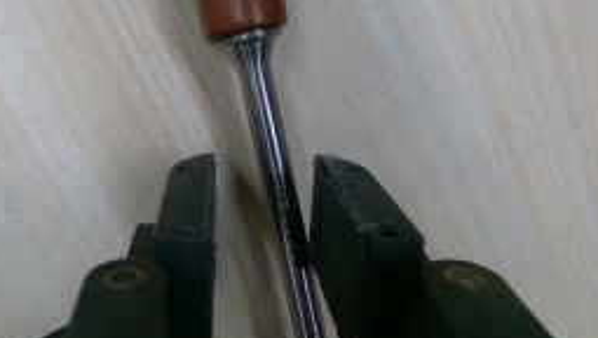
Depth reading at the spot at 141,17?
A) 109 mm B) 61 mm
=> A)
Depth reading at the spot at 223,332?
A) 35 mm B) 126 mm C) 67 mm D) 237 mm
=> B)
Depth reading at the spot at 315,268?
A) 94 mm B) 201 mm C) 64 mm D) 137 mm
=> A)
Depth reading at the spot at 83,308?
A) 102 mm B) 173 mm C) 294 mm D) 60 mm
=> D)
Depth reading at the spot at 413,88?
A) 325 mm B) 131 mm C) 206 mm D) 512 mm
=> B)
